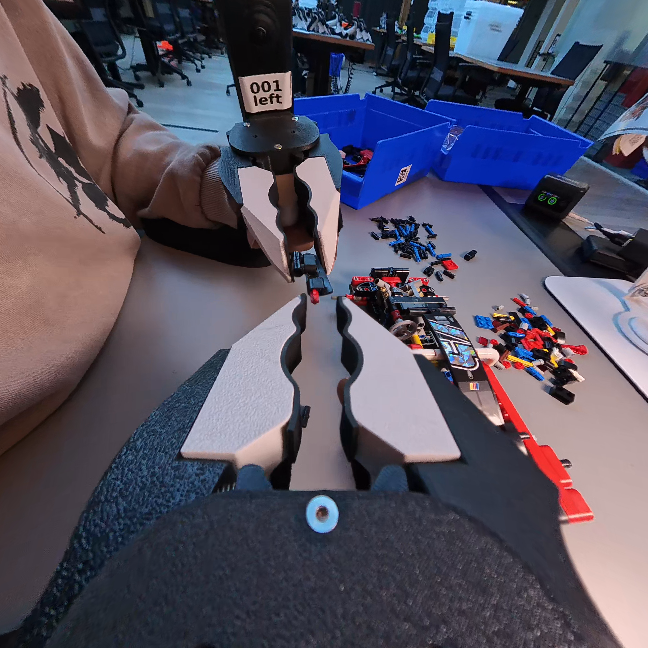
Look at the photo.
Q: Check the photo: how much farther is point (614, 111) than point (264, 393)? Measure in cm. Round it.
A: That's about 357 cm.
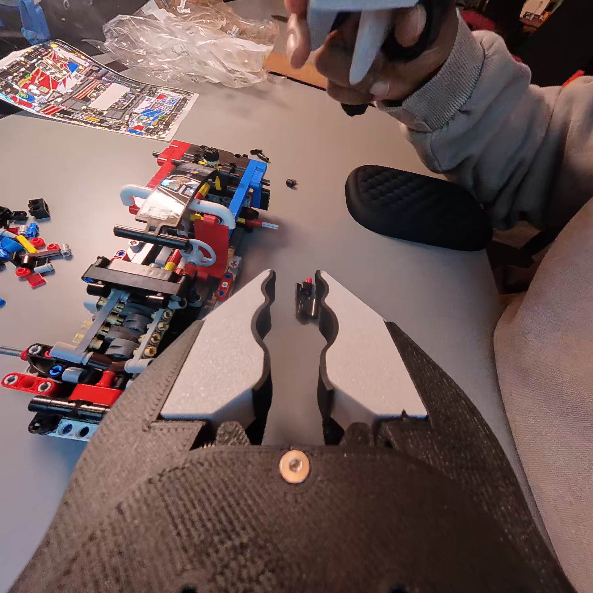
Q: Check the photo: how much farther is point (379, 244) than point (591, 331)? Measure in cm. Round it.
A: That's about 12 cm.
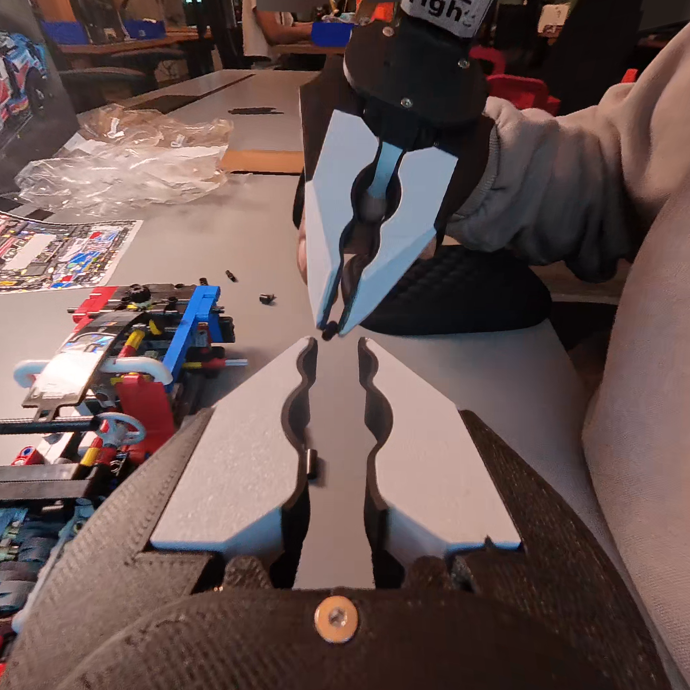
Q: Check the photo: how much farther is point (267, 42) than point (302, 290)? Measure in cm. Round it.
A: That's about 218 cm.
